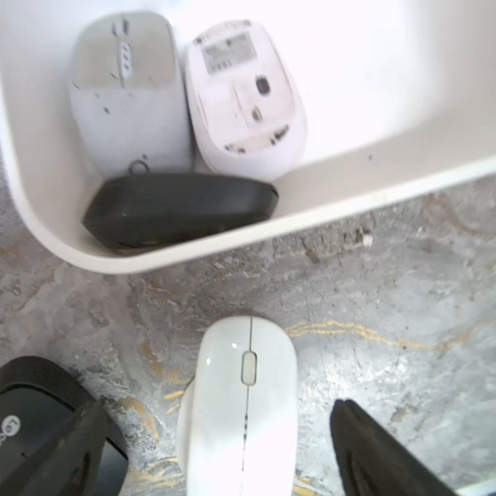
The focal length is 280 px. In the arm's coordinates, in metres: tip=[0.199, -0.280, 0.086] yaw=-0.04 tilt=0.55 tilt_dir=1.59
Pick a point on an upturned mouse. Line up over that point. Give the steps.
Upturned mouse: pixel (244, 98)
Going straight down, the gripper lands at: (222, 364)
Gap right in the image ≈ 0.013 m
Gap up in the image ≈ 0.130 m
Image right, in the arm's axes = (cos(yaw), sin(yaw)) = (cos(-0.04), sin(-0.04)) = (0.999, -0.040)
Image up, in the arm's axes = (-sin(yaw), cos(yaw)) = (0.040, 0.999)
Move = gap right × image right + gap up × image up = 0.013 × (0.999, -0.040) + 0.130 × (0.040, 0.999) = (0.018, 0.129) m
Target = tip + move = (0.199, -0.280) + (0.018, 0.129) = (0.217, -0.151) m
Distance to move = √(0.018² + 0.129²) = 0.130 m
Lined up before moving (within 0.02 m)? 0.130 ≥ 0.02, so no
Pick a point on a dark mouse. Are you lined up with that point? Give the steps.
Dark mouse: pixel (180, 206)
Going straight down, the gripper lands at: (222, 364)
Gap right in the image ≈ -0.017 m
Gap up in the image ≈ 0.070 m
Image right, in the arm's axes = (cos(yaw), sin(yaw)) = (cos(-0.04), sin(-0.04)) = (0.999, -0.040)
Image up, in the arm's axes = (-sin(yaw), cos(yaw)) = (0.040, 0.999)
Move = gap right × image right + gap up × image up = -0.017 × (0.999, -0.040) + 0.070 × (0.040, 0.999) = (-0.014, 0.071) m
Target = tip + move = (0.199, -0.280) + (-0.014, 0.071) = (0.185, -0.209) m
Distance to move = √((-0.014)² + 0.071²) = 0.072 m
Lined up (within 0.02 m)? 0.072 ≥ 0.02, so no
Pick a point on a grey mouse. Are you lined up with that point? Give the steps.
Grey mouse: pixel (125, 86)
Going straight down, the gripper lands at: (222, 364)
Gap right in the image ≈ -0.048 m
Gap up in the image ≈ 0.134 m
Image right, in the arm's axes = (cos(yaw), sin(yaw)) = (cos(-0.04), sin(-0.04)) = (0.999, -0.040)
Image up, in the arm's axes = (-sin(yaw), cos(yaw)) = (0.040, 0.999)
Move = gap right × image right + gap up × image up = -0.048 × (0.999, -0.040) + 0.134 × (0.040, 0.999) = (-0.043, 0.136) m
Target = tip + move = (0.199, -0.280) + (-0.043, 0.136) = (0.156, -0.144) m
Distance to move = √((-0.043)² + 0.136²) = 0.143 m
Lined up (within 0.02 m)? 0.143 ≥ 0.02, so no
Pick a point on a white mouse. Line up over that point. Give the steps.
White mouse: pixel (242, 403)
Going straight down, the gripper lands at: (222, 364)
Gap right in the image ≈ 0.011 m
Gap up in the image ≈ -0.019 m
Image right, in the arm's axes = (cos(yaw), sin(yaw)) = (cos(-0.04), sin(-0.04)) = (0.999, -0.040)
Image up, in the arm's axes = (-sin(yaw), cos(yaw)) = (0.040, 0.999)
Move = gap right × image right + gap up × image up = 0.011 × (0.999, -0.040) + (-0.019) × (0.040, 0.999) = (0.010, -0.019) m
Target = tip + move = (0.199, -0.280) + (0.010, -0.019) = (0.209, -0.299) m
Distance to move = √(0.010² + (-0.019)²) = 0.021 m
Lined up before moving (within 0.02 m)? 0.021 ≥ 0.02, so no
